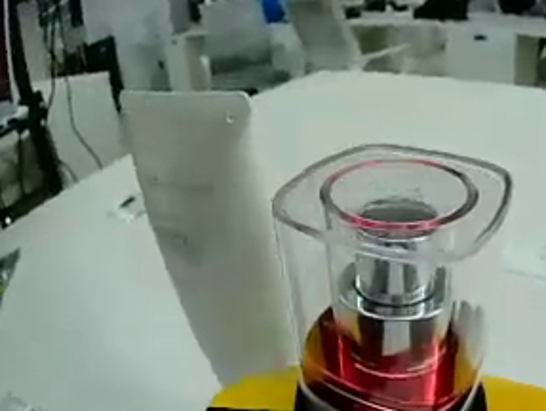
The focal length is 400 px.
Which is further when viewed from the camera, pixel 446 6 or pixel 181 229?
pixel 446 6

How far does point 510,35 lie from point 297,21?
3.569 feet

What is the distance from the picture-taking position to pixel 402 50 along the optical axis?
1.85 meters

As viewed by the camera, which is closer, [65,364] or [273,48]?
[65,364]

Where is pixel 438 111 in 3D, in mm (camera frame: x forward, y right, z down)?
(614, 270, -158)

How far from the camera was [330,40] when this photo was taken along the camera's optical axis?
1718 millimetres

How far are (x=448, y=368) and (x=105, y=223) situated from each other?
463 mm

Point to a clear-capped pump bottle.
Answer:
(394,286)

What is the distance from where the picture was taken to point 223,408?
9.0 centimetres

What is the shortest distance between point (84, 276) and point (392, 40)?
2188 mm

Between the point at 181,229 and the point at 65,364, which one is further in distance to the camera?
the point at 65,364

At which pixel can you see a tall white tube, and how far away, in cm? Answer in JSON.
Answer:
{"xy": [210, 229], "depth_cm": 11.2}

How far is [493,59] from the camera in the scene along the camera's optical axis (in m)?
1.73

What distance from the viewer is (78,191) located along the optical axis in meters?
0.58

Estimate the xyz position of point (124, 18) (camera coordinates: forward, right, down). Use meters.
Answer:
(3.860, -1.743, -1.949)

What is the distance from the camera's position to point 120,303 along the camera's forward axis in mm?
334

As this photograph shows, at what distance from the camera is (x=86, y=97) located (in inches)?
74.58

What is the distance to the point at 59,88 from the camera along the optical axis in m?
1.80

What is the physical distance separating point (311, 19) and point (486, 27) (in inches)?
36.78
